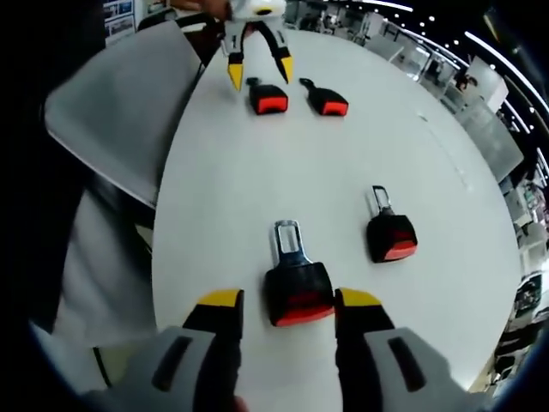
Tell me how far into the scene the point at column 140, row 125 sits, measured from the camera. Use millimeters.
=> ~170 mm
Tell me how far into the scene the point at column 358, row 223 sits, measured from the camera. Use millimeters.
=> ~182 mm
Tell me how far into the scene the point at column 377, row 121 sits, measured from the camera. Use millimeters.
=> ~288 mm
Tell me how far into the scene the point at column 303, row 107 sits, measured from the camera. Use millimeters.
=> ~269 mm
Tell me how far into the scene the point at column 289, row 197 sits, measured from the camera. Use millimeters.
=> ~187 mm
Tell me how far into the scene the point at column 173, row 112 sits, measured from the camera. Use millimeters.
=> ~257 mm
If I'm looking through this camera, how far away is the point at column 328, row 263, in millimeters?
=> ~161 mm
